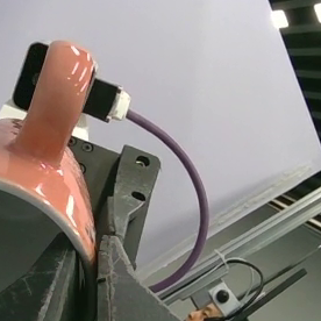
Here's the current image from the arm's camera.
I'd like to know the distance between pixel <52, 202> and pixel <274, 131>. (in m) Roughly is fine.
0.89 meters
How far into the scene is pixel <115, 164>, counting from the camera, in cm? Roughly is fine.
28 centimeters
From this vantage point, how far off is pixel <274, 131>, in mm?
975 millimeters
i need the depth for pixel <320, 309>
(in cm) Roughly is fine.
385 centimeters
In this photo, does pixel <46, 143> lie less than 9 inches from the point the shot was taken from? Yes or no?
yes
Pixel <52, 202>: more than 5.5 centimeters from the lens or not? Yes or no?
yes
